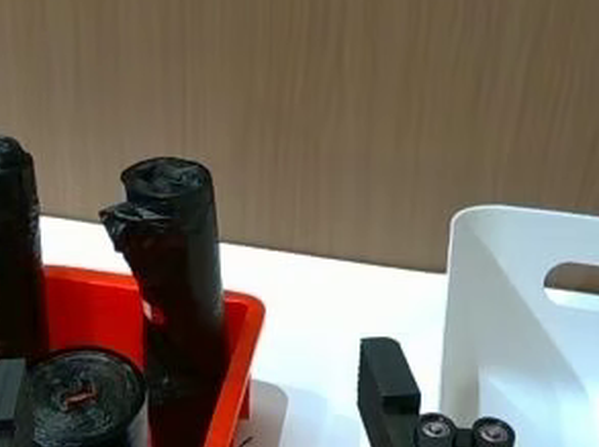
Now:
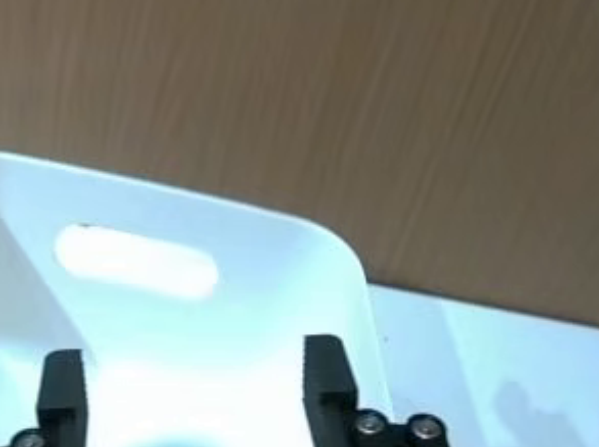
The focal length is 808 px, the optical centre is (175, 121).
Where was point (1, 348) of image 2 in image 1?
[494, 376]
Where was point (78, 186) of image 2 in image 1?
[567, 229]
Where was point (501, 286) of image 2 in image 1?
out of view
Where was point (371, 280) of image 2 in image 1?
out of view
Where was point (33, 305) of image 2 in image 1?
[526, 337]
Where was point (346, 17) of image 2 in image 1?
out of view
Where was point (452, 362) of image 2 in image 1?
out of view
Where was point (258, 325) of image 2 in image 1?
out of view
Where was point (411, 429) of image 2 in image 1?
on the gripper
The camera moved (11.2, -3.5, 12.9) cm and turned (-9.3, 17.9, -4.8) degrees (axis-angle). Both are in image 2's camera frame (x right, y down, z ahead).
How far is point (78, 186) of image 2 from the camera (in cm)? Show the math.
Match in image 1: (567, 229)
Lens distortion: small
With the camera's turn undone = (567, 229) rotated by (9.3, -17.9, 4.8) degrees = (282, 112)
Parallax in x = 282 − 78 = 204 px
Pixels from centre = 282 − 175 = 107 px
Depth = (focal length × move right − pixels from centre × move ahead) / parallax = (808 × 11.2 − 107 × 12.9) / 204 = (9049.6 − 1380.3) / 204 = 7669.3 / 204 = 37.6 cm
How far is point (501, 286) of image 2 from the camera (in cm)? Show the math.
Match in image 1: out of view, so can't triangulate
Depth ≈ 52.4 cm
